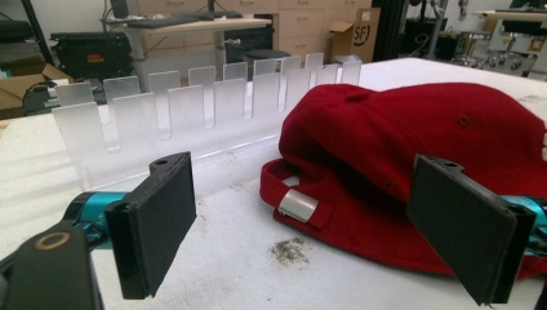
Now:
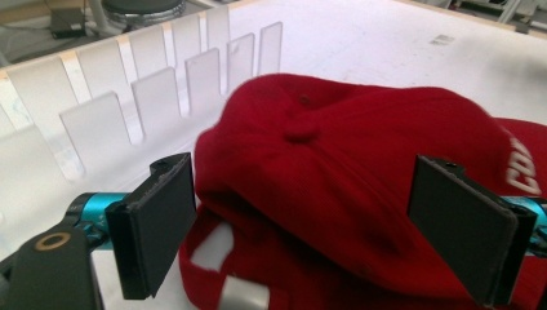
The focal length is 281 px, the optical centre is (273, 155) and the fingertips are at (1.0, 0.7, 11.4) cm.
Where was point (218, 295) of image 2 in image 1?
[282, 196]
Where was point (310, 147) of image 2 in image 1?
[360, 103]
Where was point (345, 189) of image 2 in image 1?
[379, 124]
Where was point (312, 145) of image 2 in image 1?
[362, 102]
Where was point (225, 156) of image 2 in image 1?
[303, 108]
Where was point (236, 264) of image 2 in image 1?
[298, 190]
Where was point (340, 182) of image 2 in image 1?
[377, 120]
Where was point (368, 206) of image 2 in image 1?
[396, 134]
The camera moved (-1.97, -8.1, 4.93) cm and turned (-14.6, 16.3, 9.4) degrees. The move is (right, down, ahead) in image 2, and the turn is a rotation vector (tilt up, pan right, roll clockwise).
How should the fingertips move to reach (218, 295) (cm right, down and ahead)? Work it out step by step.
In image 1: (282, 196)
Lens distortion: small
With the camera's turn undone = (282, 196) rotated by (14.6, -16.3, -9.4) degrees = (201, 129)
Parallax in y = 129 − 295 = -166 px
Pixels from centre = 129 − 155 = -26 px
Depth = (focal length × move down − pixels from centre × move ahead) / parallax = (281 × (-8.1) − (-26) × 4.93) / (-166) = (-2276.1 − (-128.18)) / (-166) = -2147.92 / (-166) = 12.9 cm
Right of the camera = (x − centre x) × depth / focal length = (218 − 273) × 12.9 / 281 = -2.5 cm
Down from the camera = (y − centre y) × depth / focal length = (295 − 155) × 12.9 / 281 = 6.4 cm
Offset = (right, down, depth) − fingertips = (-2.5, 6.4, 12.9) − (1.0, 0.7, 11.4) = (-3.5, 5.7, 1.5) cm
Between the fingers? no
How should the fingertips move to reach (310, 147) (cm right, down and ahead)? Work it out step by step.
In image 1: (360, 103)
Lens distortion: small
With the camera's turn undone = (360, 103) rotated by (14.6, -16.3, -9.4) degrees = (265, 19)
Parallax in y = 19 − 147 = -128 px
Pixels from centre = 19 − 155 = -136 px
Depth = (focal length × move down − pixels from centre × move ahead) / parallax = (281 × (-8.1) − (-136) × 4.93) / (-128) = (-2276.1 − (-670.48)) / (-128) = -1605.62 / (-128) = 12.5 cm
Right of the camera = (x − centre x) × depth / focal length = (310 − 273) × 12.5 / 281 = 1.6 cm
Down from the camera = (y − centre y) × depth / focal length = (147 − 155) × 12.5 / 281 = -0.4 cm
Offset = (right, down, depth) − fingertips = (1.6, -0.4, 12.5) − (1.0, 0.7, 11.4) = (0.6, -1.1, 1.1) cm
Between the fingers? no
